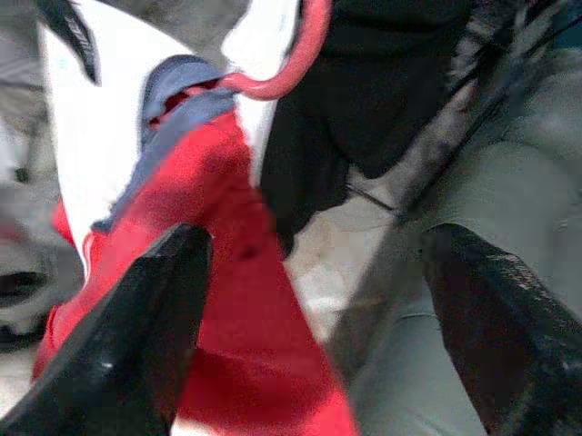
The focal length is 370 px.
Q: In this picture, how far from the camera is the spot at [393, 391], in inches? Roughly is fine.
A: About 19 inches
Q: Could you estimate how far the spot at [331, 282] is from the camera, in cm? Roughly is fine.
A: About 91 centimeters
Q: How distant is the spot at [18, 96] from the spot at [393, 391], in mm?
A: About 1125 millimeters
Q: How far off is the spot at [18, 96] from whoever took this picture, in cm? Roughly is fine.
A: About 97 centimeters
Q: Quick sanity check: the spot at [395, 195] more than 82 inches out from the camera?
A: Nope
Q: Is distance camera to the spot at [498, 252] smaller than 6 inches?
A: Yep
